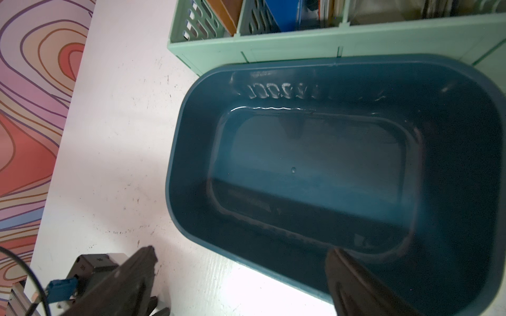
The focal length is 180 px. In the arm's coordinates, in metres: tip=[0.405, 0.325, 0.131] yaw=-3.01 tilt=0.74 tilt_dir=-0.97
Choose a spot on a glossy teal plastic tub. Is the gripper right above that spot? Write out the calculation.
Glossy teal plastic tub: at (350, 153)
Where the gripper would land: (283, 224)
Gap right in the image ≈ 0.072 m
Gap up in the image ≈ 0.071 m
Image right, in the arm's axes = (cos(yaw), sin(yaw)) = (cos(-3.01), sin(-3.01)) = (-0.991, -0.131)
Image up, in the arm's axes = (-sin(yaw), cos(yaw)) = (0.131, -0.991)
Move = gap right · image right + gap up · image up = 0.072 · (-0.991, -0.131) + 0.071 · (0.131, -0.991) = (-0.062, -0.080) m
Goal = tip + move = (0.405, 0.325) + (-0.062, -0.080) = (0.343, 0.245) m
Length of the move = √((-0.062)² + (-0.080)²) = 0.101 m
Lined up (within 0.02 m)? 0.101 ≥ 0.02, so no
